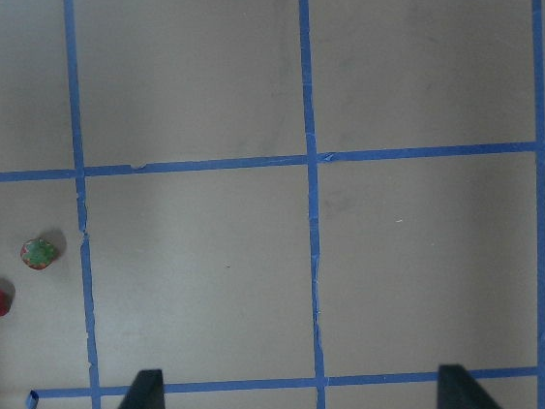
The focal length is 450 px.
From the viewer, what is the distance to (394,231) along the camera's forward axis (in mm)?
473

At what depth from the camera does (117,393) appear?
0.481 meters

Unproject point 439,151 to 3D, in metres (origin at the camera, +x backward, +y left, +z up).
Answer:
(-0.469, -0.173, 0.054)

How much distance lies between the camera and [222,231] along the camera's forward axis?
472 millimetres

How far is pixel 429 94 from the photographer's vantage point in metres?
0.466

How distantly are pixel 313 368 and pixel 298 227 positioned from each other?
0.505 feet

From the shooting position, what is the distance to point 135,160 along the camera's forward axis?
0.467 meters

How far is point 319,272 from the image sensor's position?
47.5 cm

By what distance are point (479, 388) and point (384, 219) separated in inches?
13.86

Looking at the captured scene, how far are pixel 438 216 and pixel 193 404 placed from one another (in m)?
0.330

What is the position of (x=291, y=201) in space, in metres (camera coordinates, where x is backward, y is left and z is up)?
(-0.470, -0.020, 0.003)

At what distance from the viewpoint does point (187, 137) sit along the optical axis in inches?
18.34

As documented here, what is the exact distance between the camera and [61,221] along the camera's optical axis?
470mm

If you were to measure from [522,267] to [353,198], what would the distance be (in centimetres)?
19.3

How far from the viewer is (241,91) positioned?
46.4 cm

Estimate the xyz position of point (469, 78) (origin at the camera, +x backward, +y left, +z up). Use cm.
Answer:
(-46.5, -20.0, 12.8)

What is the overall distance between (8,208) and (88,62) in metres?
0.175

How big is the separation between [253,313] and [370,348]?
0.131m
